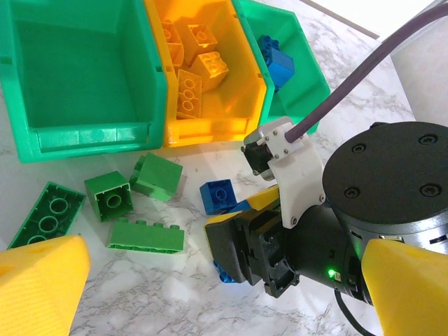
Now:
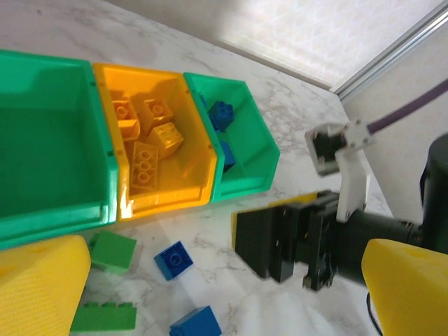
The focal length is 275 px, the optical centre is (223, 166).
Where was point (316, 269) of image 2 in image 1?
moved
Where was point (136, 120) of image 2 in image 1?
[181, 44]
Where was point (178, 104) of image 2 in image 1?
[224, 31]
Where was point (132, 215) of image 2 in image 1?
[178, 140]
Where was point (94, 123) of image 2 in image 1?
[140, 38]
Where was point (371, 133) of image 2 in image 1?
moved
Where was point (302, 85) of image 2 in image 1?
[349, 30]
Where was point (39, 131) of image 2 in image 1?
[81, 52]
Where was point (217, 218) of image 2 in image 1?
hidden
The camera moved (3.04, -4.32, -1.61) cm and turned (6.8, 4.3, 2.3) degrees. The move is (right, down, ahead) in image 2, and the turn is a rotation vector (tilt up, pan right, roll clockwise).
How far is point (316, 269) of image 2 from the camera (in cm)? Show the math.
Same point in image 1: it moved, so can't triangulate
Estimated depth ~ 19.4 cm
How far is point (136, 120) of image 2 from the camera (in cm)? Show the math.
Same point in image 1: (181, 44)
Lens distortion: small
Without the rotation = (181, 44) rotated by (-6.8, -4.3, -2.3) degrees = (158, 82)
Shift in y = 82 - 120 = -38 px
Pixels from centre = 82 - 166 = -84 px
Depth = (focal length * move down - pixels from centre * move ahead) / shift = (275 * (-4.32) - (-84) * (-1.61)) / (-38) = (-1188 - 135.24) / (-38) = -1323.24 / (-38) = 34.8 cm
